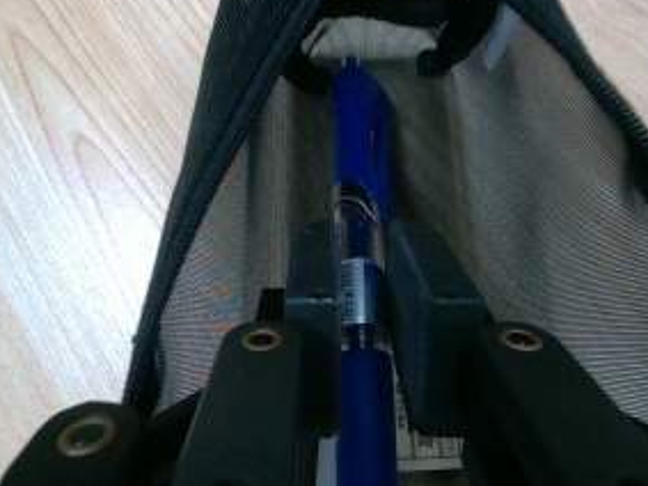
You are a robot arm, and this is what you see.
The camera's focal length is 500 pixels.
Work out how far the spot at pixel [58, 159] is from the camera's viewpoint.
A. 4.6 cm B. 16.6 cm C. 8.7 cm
B.
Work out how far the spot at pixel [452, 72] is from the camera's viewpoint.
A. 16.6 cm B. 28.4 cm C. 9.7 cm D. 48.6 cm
A.
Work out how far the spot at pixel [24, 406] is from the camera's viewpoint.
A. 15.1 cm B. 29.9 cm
A.
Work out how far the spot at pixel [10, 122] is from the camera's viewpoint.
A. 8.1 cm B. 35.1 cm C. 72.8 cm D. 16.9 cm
D.
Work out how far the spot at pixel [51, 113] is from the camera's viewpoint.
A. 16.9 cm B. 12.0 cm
A.
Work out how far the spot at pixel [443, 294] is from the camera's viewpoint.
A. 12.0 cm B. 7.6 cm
B.
